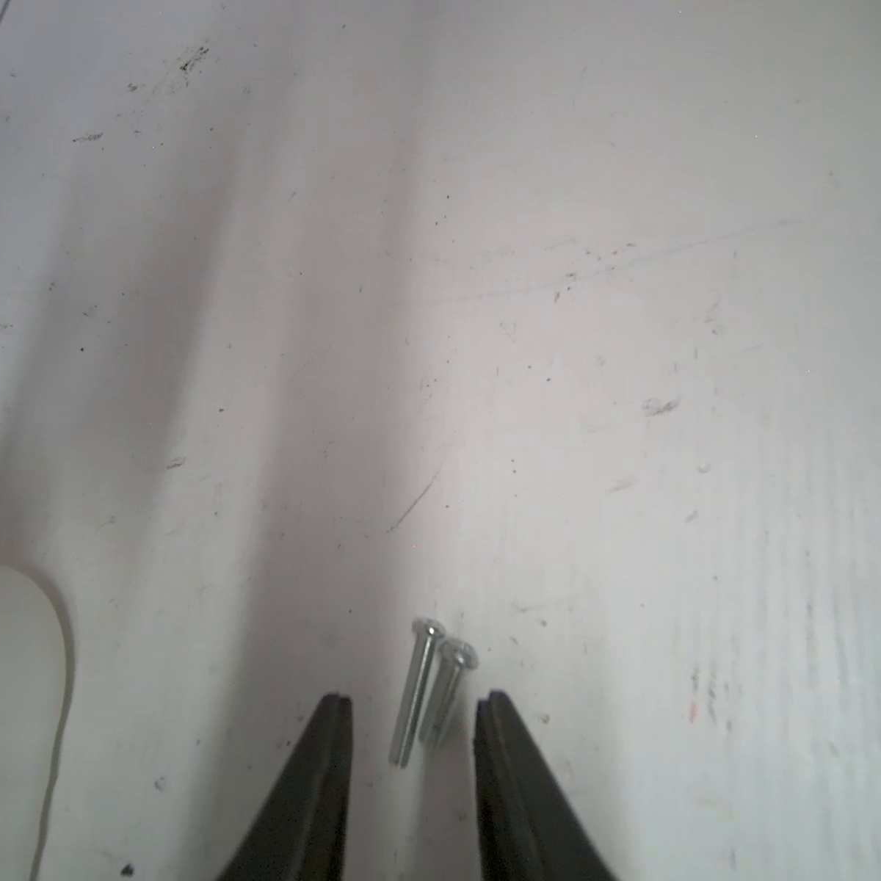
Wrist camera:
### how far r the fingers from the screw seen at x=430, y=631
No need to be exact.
3 centimeters

